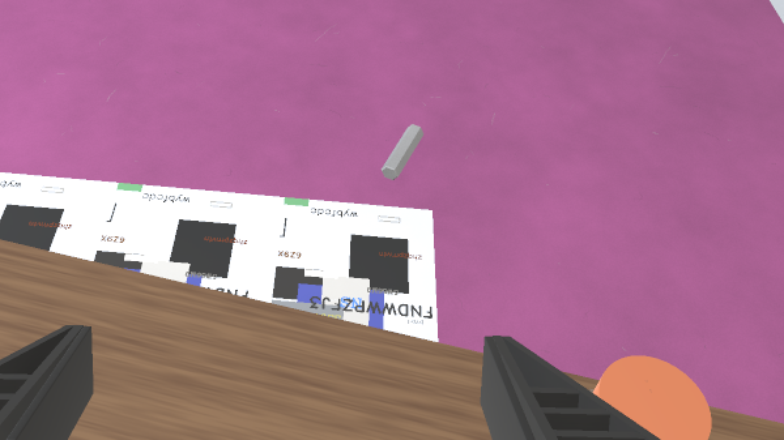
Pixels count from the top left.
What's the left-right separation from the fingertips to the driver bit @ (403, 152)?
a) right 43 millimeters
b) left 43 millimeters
a
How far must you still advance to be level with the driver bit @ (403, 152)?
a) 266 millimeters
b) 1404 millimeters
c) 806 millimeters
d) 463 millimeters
a
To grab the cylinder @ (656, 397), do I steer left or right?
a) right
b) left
a
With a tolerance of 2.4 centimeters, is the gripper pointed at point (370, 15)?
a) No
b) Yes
a
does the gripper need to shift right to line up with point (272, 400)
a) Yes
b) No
b
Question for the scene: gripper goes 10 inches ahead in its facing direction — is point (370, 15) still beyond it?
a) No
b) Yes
b
